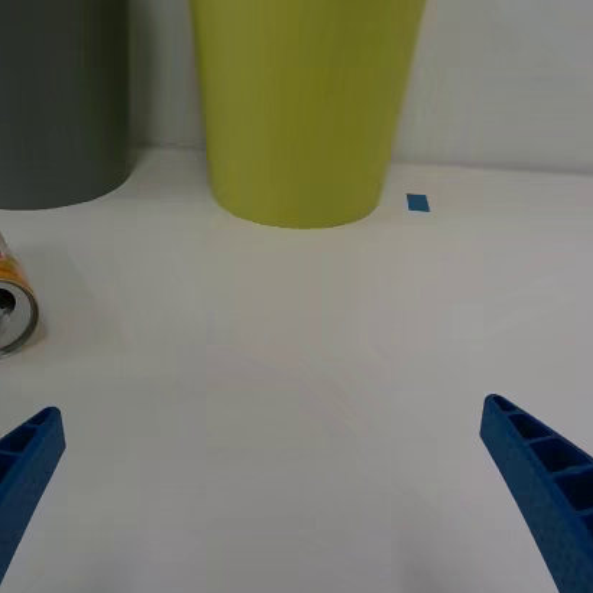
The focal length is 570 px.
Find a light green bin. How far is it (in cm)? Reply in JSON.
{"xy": [308, 67], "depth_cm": 39.5}
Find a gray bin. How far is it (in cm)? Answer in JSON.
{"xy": [29, 51], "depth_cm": 41.3}
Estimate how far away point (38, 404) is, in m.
0.290
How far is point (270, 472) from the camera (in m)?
0.260
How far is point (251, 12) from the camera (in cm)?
38.3
